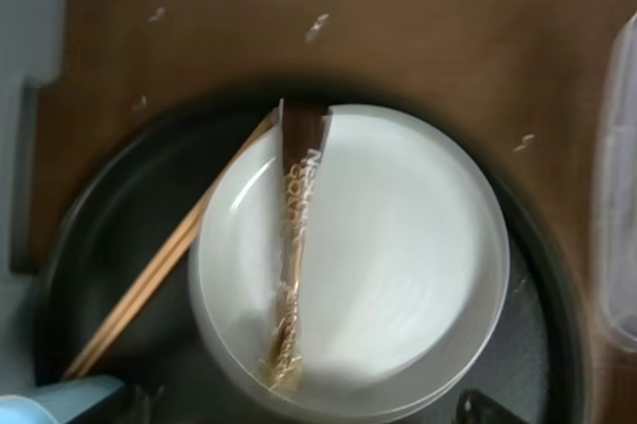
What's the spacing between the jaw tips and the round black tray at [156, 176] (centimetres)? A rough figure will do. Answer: 26
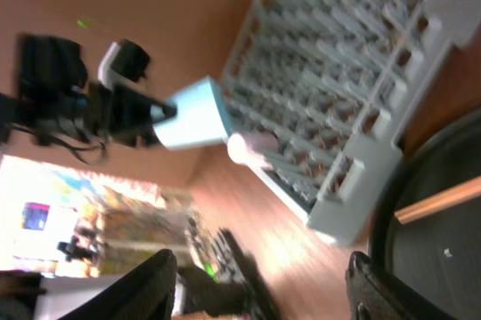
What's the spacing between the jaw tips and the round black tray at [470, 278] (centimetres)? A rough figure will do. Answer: 32
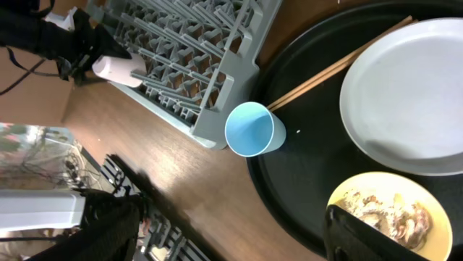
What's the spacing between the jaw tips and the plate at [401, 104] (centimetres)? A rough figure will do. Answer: 32
